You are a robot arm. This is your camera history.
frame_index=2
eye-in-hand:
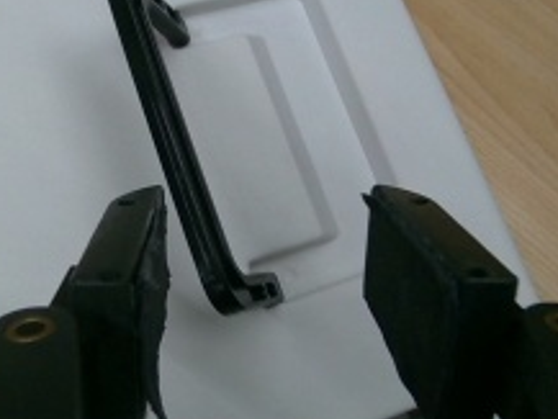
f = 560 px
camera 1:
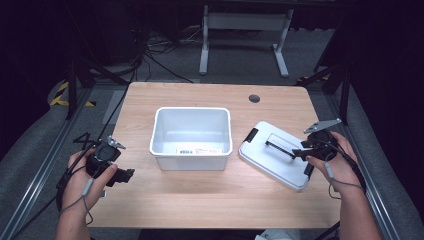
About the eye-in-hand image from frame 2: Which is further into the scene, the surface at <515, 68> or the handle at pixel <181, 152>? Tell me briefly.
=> The more distant is the surface at <515, 68>.
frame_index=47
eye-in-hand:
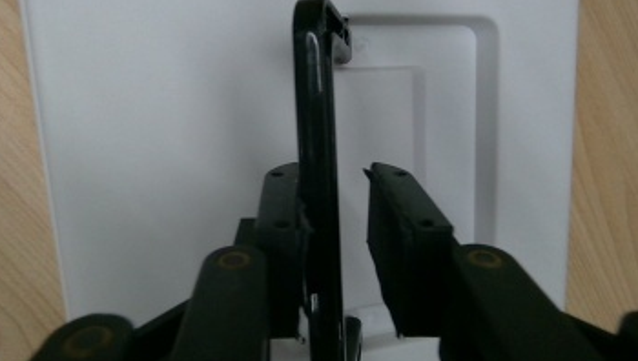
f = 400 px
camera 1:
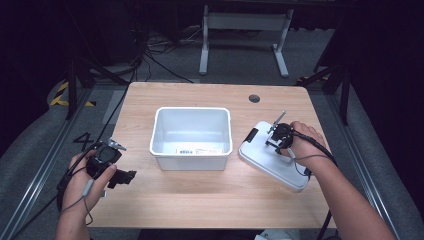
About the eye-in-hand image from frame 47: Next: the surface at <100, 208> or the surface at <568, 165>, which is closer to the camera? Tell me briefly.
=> The surface at <100, 208> is closest.
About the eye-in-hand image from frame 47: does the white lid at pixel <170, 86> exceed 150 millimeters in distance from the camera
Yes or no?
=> no
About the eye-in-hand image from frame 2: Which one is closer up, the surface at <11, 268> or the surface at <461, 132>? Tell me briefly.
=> The nearer one is the surface at <11, 268>.
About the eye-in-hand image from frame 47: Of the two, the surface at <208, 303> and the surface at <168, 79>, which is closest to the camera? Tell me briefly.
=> The surface at <208, 303>, by the look of it.
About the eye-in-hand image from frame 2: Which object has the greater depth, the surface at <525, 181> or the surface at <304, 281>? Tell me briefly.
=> The surface at <525, 181> is farther.
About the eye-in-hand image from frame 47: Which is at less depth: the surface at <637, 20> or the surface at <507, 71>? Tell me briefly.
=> The surface at <507, 71> is nearer.
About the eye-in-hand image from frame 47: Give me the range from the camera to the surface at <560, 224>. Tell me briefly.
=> About 151 millimeters.
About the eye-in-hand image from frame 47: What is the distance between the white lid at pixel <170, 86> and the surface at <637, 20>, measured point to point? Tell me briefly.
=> Around 198 millimeters, point to point.
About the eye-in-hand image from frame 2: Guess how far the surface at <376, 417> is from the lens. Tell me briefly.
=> Estimated at 175 millimeters.
